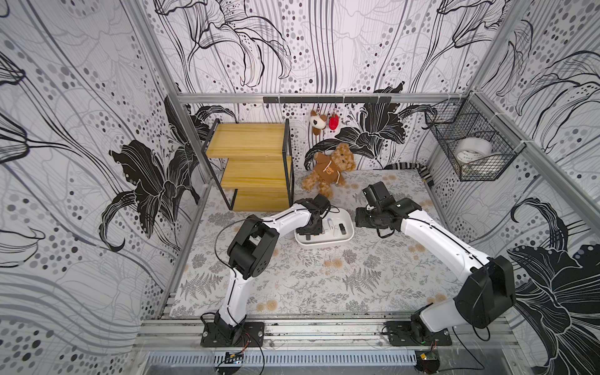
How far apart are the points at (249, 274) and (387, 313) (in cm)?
56.1
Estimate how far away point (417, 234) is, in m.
0.541
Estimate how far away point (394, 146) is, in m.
1.165
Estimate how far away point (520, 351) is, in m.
0.722
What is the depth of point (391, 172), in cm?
123.3
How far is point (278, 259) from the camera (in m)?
0.928
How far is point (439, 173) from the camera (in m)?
1.179
